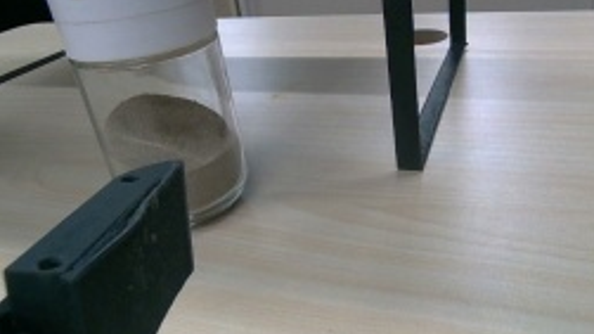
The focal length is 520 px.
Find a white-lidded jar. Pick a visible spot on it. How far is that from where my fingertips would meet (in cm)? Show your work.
Where the fingertips would meet: pixel (388, 182), depth ≈ 11.2 cm
White-lidded jar: pixel (140, 55), depth ≈ 23.8 cm
Forward = object depth − fingertip depth = 23.8 − 11.2 = 12.6 cm
Right of the fingertips ≈ -10.4 cm
Down from the fingertips ≈ -5.1 cm
Straight-line distance = √(forward² + right² + down²) = √(12.6² + (-10.4)² + (-5.1)²) = 17.1 cm
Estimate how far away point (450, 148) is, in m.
0.34
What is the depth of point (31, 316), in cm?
6.4
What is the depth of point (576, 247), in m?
0.24
